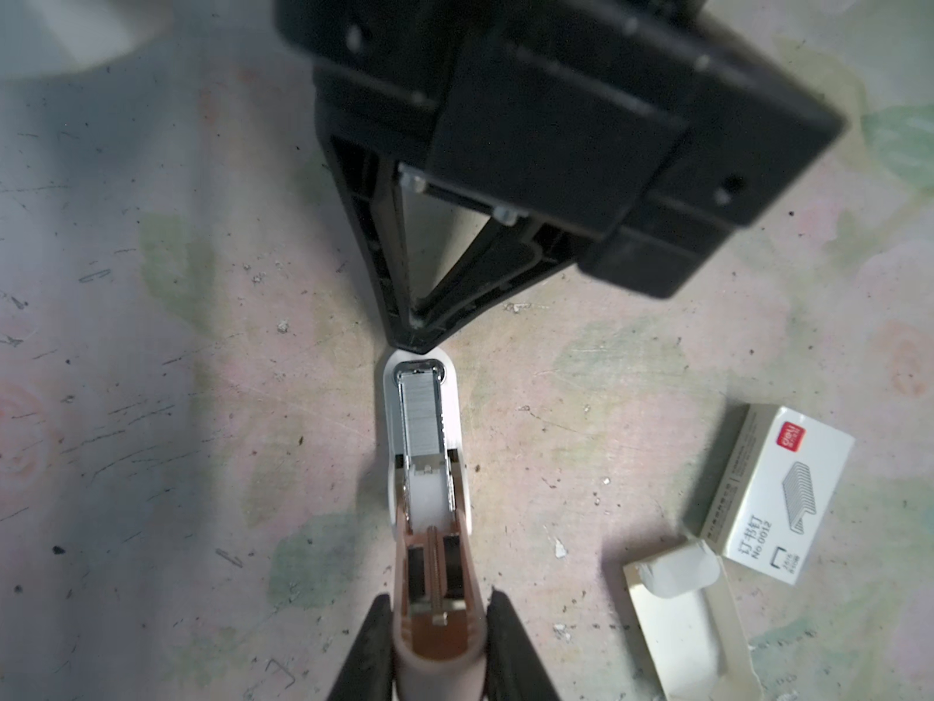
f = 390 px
### What's the biggest dimension of the box at column 789, row 451 (centimeters)?
5.3 cm

